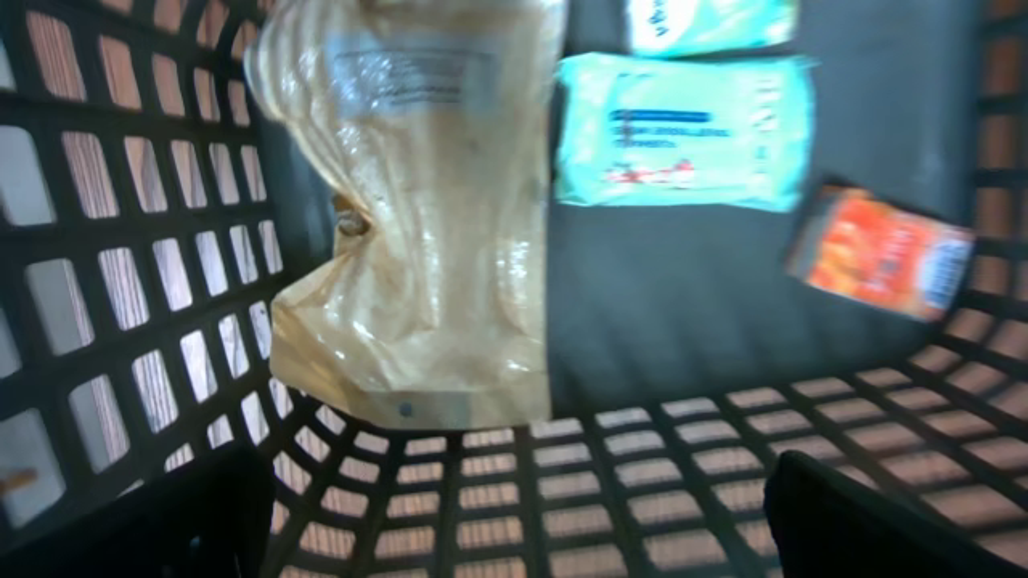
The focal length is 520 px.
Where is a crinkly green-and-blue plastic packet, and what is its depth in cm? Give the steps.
Position in the image: (691, 134)
Endpoints: (564, 128), (811, 134)
Apparent size = sqrt((811 - 564)**2 + (134 - 128)**2) = 247 px
Real size ~ 12.3 cm
Distance = focal length * real size / apparent size = 520 * 12.3 / 247 = 25.9 cm
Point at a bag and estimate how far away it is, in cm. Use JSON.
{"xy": [405, 82], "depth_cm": 21.2}
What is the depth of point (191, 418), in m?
0.19
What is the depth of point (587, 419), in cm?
28.3
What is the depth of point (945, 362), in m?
0.27
